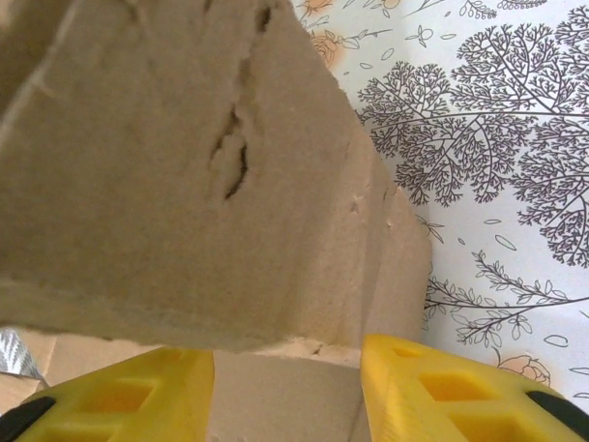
**Question:** Say whether the arm needs to shift left or right to align with the cardboard at pixel (181, 186).
**Answer:** Left.

